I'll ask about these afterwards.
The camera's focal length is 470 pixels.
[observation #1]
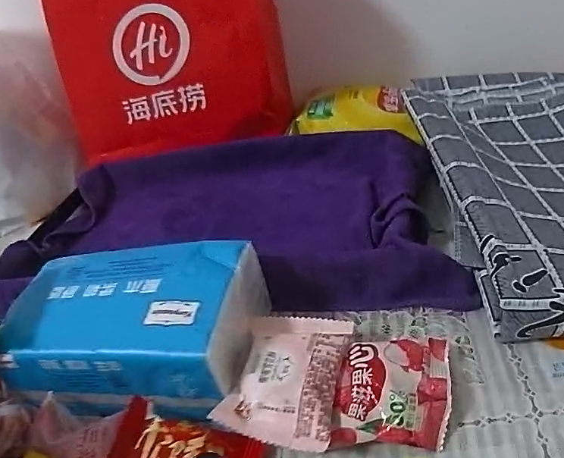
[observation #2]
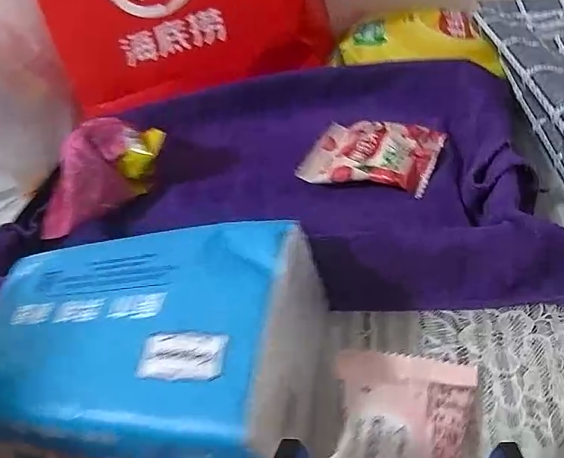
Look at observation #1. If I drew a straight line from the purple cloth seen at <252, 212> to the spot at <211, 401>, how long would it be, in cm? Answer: Roughly 20.8 cm.
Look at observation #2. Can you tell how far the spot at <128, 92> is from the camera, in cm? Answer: It's 40.2 cm away.
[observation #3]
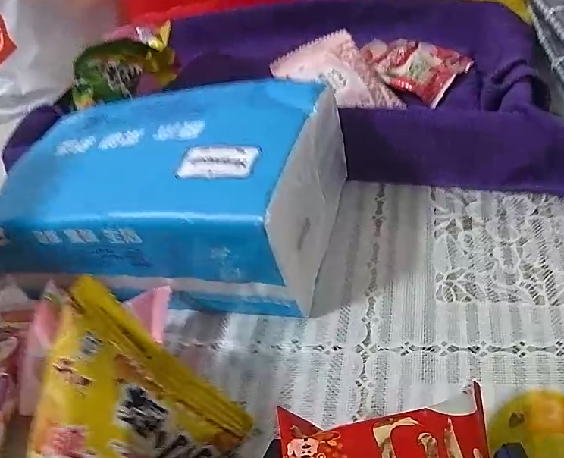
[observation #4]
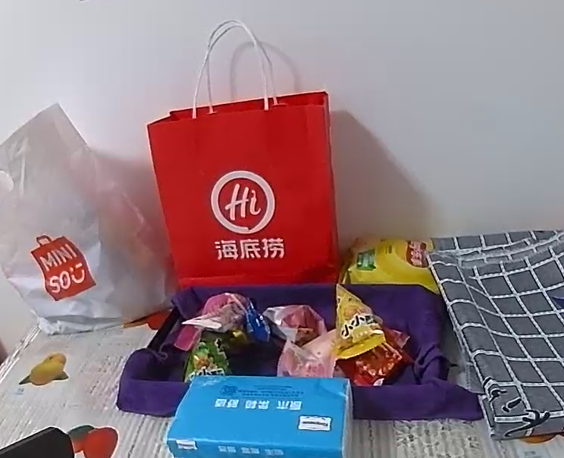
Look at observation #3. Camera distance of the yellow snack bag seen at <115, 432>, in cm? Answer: The yellow snack bag seen at <115, 432> sits about 10.9 cm away.
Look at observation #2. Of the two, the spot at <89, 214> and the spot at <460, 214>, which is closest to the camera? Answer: The spot at <460, 214> is the nearer one.
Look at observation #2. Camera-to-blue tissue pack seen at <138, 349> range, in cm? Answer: 14.0 cm.
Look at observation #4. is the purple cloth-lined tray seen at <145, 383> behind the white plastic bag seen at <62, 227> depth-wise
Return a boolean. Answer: False
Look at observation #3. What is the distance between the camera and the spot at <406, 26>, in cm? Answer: Somewhere near 34.3 cm.
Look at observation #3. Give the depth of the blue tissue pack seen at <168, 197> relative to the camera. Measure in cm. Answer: Somewhere near 15.2 cm.
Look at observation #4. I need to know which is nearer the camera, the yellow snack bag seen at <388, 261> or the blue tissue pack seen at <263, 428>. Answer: Should be the blue tissue pack.
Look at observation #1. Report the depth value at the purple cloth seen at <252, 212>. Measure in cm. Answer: It's 39.6 cm away.
